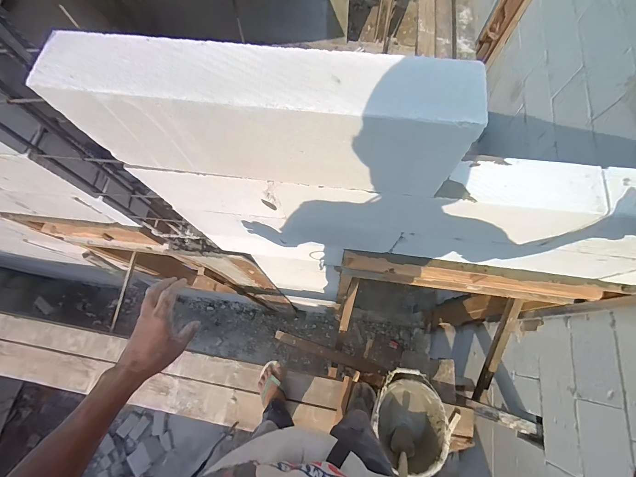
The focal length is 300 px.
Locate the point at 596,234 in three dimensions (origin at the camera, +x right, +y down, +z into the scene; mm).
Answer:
(582, -8, 626)

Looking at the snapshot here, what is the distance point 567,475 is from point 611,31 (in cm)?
186.8

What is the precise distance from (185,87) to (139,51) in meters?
0.097

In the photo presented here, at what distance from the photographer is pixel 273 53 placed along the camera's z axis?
404mm

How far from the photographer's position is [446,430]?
3.512 feet

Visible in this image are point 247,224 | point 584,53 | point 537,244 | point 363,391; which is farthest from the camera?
point 584,53

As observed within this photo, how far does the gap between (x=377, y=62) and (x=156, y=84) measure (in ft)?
0.961

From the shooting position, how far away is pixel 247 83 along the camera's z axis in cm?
38.5

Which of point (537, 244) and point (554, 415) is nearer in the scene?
point (537, 244)

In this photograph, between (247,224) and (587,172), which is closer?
(587,172)

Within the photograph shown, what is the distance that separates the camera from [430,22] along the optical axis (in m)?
2.282

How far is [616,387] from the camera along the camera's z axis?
101.2cm

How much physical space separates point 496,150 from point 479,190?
1810 millimetres

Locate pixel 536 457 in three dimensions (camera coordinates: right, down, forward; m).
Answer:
(0.972, 0.974, 1.333)

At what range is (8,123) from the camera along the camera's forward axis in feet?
1.830

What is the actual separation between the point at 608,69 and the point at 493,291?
1.115 meters

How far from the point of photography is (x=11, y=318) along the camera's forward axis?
167.7cm

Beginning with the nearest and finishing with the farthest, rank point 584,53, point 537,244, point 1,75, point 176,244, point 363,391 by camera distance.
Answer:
point 1,75 → point 537,244 → point 176,244 → point 363,391 → point 584,53

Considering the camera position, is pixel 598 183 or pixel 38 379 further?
pixel 38 379

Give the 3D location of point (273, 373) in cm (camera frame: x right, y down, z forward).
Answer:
(-19.8, 59.9, 132.5)

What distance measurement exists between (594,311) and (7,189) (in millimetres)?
1959

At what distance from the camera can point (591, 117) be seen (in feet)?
4.447

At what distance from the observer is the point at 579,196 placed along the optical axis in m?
0.533
